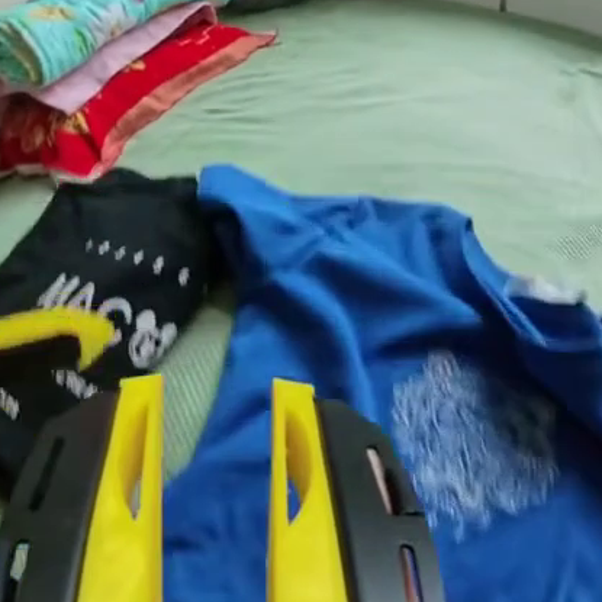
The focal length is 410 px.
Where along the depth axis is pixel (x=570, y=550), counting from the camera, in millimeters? 218
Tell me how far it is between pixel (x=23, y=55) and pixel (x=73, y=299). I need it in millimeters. 609
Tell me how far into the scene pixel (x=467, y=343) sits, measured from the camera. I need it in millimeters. 335
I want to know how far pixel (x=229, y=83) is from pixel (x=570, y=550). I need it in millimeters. 950
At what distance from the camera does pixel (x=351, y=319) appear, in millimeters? 358
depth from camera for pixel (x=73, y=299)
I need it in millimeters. 363
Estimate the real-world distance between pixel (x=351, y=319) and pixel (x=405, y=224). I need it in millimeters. 131
